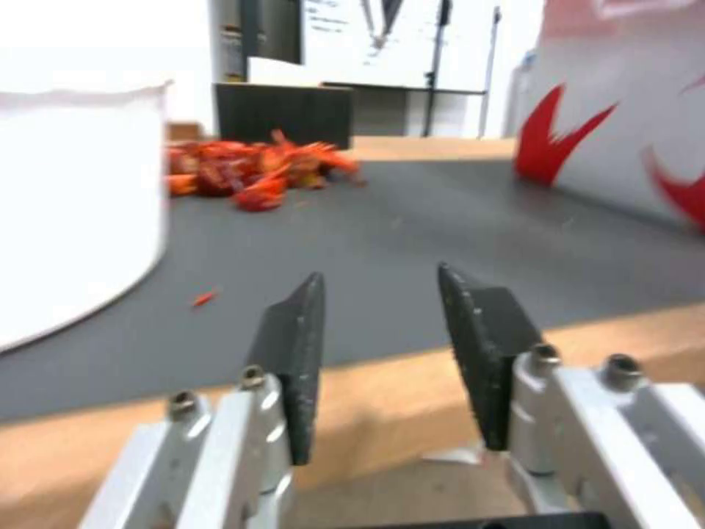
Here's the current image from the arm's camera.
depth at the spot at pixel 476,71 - 2770 mm.
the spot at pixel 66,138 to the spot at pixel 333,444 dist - 148 mm.
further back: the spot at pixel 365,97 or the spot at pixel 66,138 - The spot at pixel 365,97.
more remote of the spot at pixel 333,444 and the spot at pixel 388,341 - The spot at pixel 388,341.
